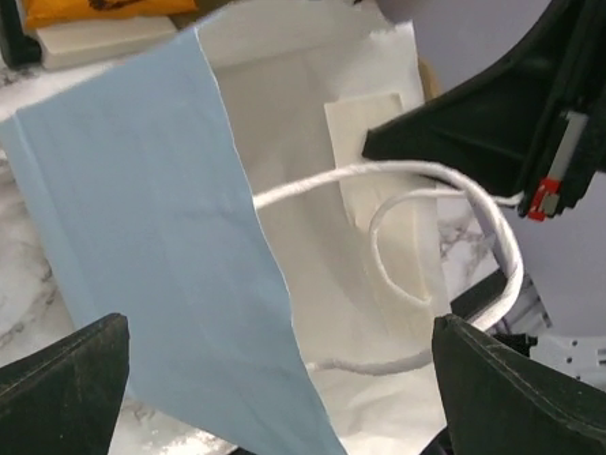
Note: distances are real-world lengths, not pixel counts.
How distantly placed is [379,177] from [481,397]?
186 millimetres

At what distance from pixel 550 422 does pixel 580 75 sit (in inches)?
7.41

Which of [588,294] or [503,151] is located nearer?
[503,151]

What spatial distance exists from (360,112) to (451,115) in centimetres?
4.6

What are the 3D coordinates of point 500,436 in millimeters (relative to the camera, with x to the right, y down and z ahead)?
(37, 39, 97)

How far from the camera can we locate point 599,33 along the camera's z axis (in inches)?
8.52

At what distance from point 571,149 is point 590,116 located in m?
0.015

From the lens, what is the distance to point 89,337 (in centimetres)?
12.1

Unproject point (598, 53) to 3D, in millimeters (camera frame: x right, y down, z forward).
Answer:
(121, -71, 220)

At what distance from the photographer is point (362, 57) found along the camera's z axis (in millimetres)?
265

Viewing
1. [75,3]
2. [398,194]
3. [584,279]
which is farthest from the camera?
[584,279]

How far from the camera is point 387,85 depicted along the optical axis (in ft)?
0.880

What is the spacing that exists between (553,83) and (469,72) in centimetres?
64.2

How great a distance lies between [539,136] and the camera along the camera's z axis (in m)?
0.236

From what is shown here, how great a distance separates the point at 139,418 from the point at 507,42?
69.3cm

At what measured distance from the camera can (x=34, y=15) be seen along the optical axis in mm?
446

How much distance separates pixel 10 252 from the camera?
1.361ft

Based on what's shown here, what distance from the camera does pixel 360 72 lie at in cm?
26.8

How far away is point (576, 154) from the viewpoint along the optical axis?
0.225 metres

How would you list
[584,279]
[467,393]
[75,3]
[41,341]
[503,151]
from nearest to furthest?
[467,393]
[503,151]
[41,341]
[75,3]
[584,279]

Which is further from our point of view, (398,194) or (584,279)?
(584,279)

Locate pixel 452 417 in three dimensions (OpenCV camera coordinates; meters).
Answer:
(0.037, 0.046, 0.128)

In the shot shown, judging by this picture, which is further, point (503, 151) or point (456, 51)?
point (456, 51)
